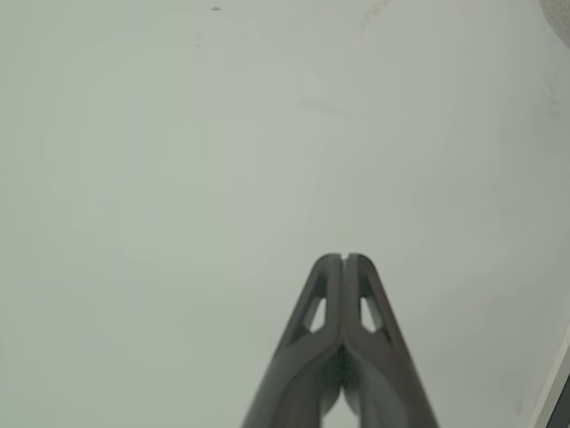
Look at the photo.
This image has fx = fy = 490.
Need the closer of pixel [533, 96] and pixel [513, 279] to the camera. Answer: pixel [533, 96]
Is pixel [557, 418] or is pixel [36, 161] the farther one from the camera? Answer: pixel [557, 418]
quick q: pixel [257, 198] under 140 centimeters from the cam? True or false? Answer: true
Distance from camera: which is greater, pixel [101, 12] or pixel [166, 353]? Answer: pixel [166, 353]
